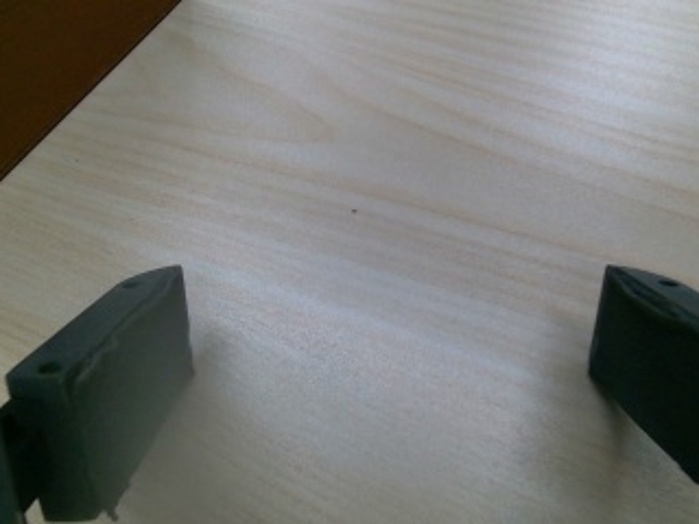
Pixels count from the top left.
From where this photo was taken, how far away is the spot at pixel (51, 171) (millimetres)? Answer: approximately 137 mm
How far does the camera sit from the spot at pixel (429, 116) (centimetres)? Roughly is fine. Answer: approximately 15 cm
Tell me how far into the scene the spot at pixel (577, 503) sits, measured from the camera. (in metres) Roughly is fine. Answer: approximately 0.09 m
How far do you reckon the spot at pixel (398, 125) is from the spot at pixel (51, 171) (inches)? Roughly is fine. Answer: approximately 4 in
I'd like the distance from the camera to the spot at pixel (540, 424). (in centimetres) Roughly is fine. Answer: approximately 10 cm
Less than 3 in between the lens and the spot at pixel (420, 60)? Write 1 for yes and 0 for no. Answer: 0
